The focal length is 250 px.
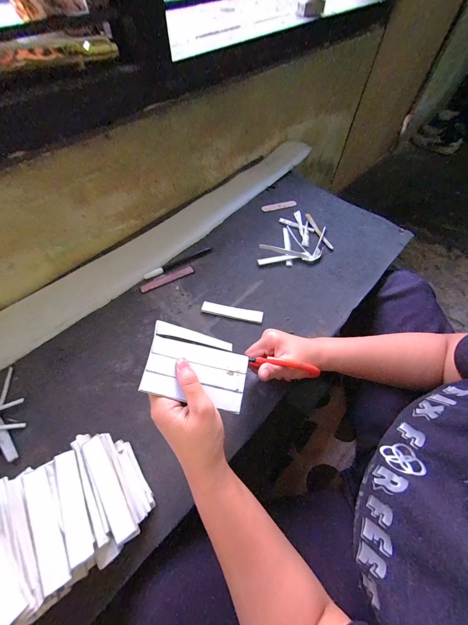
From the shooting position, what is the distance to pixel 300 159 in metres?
0.676

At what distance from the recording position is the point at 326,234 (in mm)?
545

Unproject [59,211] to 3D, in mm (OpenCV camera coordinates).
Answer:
(-294, -171, 428)

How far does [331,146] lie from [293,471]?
1.108m

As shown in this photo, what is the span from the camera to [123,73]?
39.8cm

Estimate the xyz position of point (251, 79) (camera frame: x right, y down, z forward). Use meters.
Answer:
(0.037, -0.504, 0.549)

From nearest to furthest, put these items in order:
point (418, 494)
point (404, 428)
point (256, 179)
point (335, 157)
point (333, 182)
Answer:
point (418, 494)
point (404, 428)
point (256, 179)
point (335, 157)
point (333, 182)

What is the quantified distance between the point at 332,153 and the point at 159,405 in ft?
3.801

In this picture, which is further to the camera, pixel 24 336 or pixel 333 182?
pixel 333 182

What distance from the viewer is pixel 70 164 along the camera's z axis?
404 millimetres

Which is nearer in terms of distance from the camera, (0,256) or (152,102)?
(0,256)

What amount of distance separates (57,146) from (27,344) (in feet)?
1.019

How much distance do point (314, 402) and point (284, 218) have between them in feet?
1.340

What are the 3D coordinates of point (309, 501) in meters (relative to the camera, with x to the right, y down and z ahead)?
(0.133, 0.329, 0.444)

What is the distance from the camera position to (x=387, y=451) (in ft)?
0.934

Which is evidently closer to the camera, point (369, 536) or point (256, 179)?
point (369, 536)

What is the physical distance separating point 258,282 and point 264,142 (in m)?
0.445

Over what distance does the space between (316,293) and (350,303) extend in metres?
0.061

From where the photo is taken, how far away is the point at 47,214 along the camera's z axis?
0.417 metres

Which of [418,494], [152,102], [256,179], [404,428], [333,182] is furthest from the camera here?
[333,182]

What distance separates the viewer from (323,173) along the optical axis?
3.698 ft

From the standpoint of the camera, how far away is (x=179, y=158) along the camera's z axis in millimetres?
534

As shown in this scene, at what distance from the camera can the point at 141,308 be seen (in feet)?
1.481
